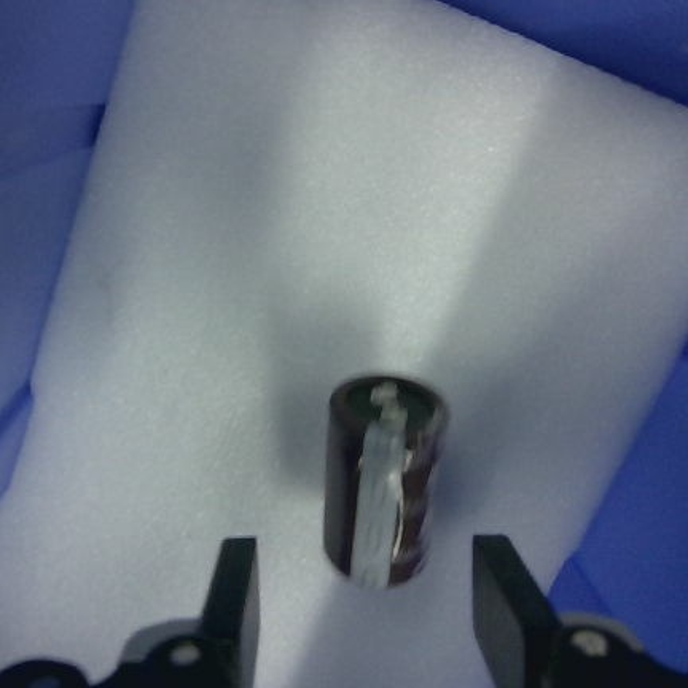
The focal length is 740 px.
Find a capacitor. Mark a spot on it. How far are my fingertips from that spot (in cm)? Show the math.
Where the fingertips would meet: pixel (365, 577), depth ≈ 16.0 cm
Capacitor: pixel (386, 432), depth ≈ 20.0 cm
Forward = object depth − fingertip depth = 20.0 − 16.0 = 4.0 cm
Right of the fingertips ≈ 0.8 cm
Down from the fingertips ≈ -2.4 cm
Total distance = √(forward² + right² + down²) = √(4.0² + 0.8² + (-2.4)²) = 4.7 cm
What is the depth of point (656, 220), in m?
0.233
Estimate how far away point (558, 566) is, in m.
0.265
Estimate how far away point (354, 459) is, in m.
0.203
